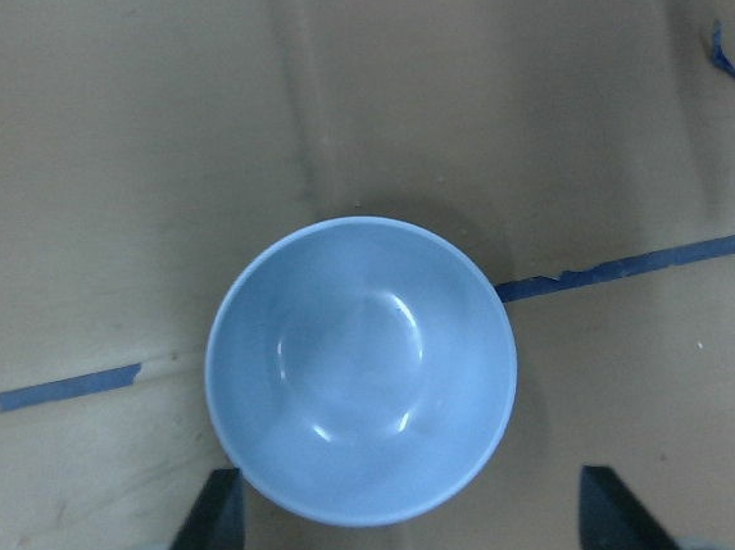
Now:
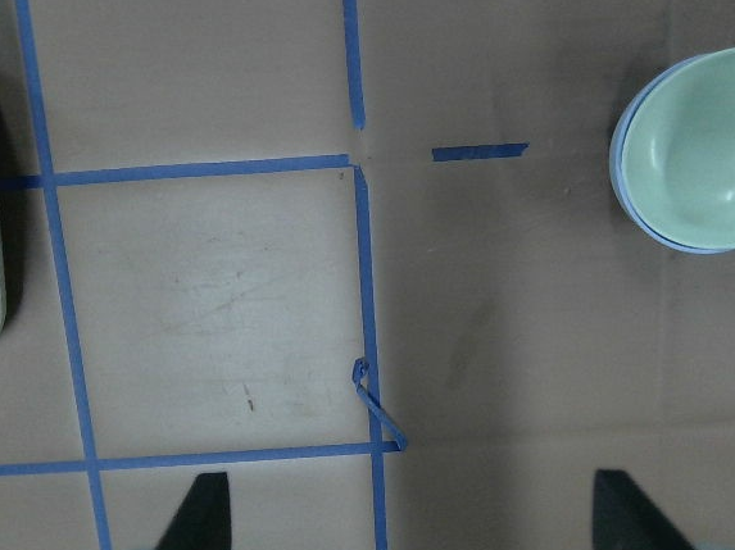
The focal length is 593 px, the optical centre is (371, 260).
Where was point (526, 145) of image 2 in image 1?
[139, 368]
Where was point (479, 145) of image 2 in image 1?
[63, 381]
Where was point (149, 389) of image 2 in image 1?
out of view
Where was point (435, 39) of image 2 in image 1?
out of view
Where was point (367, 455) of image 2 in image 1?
out of view
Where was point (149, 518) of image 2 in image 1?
out of view
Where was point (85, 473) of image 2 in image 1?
out of view
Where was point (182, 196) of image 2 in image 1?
out of view
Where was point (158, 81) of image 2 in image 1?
out of view
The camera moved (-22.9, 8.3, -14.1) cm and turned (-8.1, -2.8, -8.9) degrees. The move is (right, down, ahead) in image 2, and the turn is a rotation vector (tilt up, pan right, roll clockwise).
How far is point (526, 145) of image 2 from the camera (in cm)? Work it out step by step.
Match in image 1: (139, 368)
Lens distortion: small
With the camera's turn undone = (139, 368) rotated by (8.1, 2.8, 8.9) degrees = (167, 248)
Parallax in x = 167 - 526 = -359 px
Pixels from centre = 167 - 371 = -204 px
Depth = (focal length * move right - pixels from centre * move ahead) / parallax = (593 * (-22.9) - (-204) * (-14.1)) / (-359) = (-13579.7 - 2876.4) / (-359) = -16456.1 / (-359) = 45.8 cm
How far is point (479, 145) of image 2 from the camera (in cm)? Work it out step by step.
Match in image 1: (63, 381)
Lens distortion: small
With the camera's turn undone = (63, 381) rotated by (8.1, 2.8, 8.9) degrees = (95, 249)
Parallax in x = 95 - 479 = -384 px
Pixels from centre = 95 - 371 = -276 px
Depth = (focal length * move right - pixels from centre * move ahead) / parallax = (593 * (-22.9) - (-276) * (-14.1)) / (-384) = (-13579.7 - 3891.6) / (-384) = -17471.3 / (-384) = 45.5 cm
